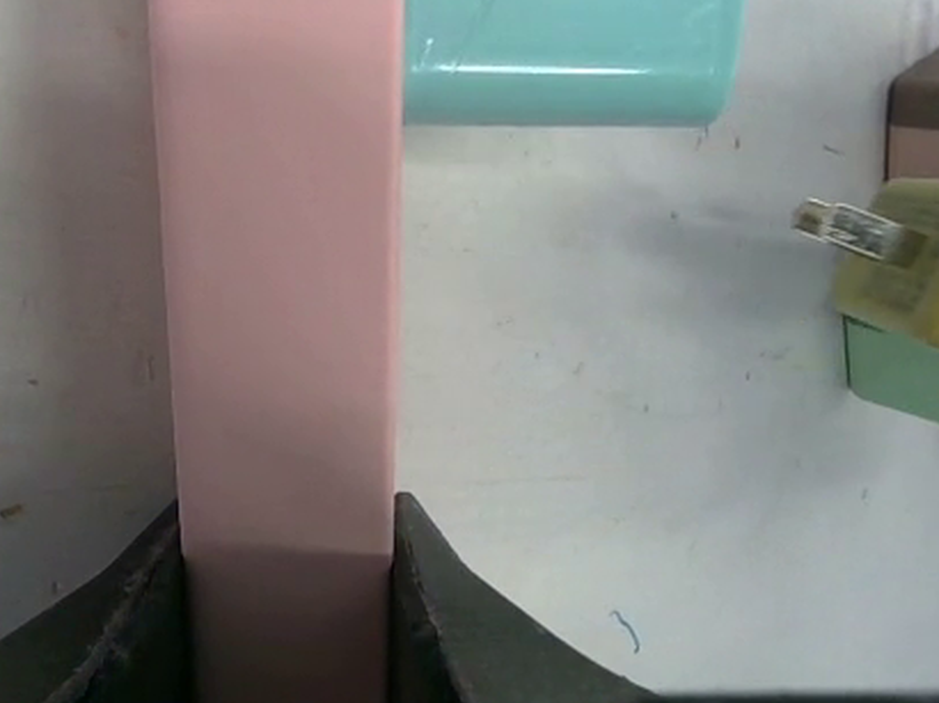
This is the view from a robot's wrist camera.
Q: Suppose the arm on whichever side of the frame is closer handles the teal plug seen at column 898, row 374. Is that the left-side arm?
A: No
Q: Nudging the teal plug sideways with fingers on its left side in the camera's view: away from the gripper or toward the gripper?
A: Away from the gripper
